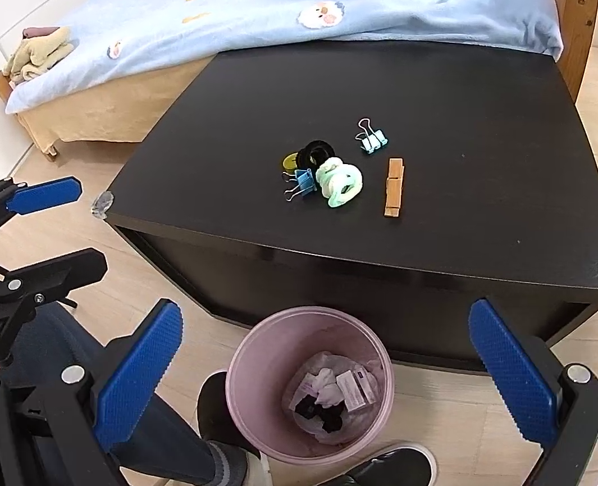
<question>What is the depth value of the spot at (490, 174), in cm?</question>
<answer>Approx. 28.6 cm</answer>
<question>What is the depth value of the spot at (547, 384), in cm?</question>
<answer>Approx. 6.1 cm</answer>
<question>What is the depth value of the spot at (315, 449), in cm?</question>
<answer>Approx. 47.5 cm</answer>
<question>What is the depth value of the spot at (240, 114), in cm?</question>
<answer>Approx. 43.1 cm</answer>
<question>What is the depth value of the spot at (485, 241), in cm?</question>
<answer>Approx. 25.3 cm</answer>
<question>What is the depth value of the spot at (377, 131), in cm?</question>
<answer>Approx. 33.5 cm</answer>
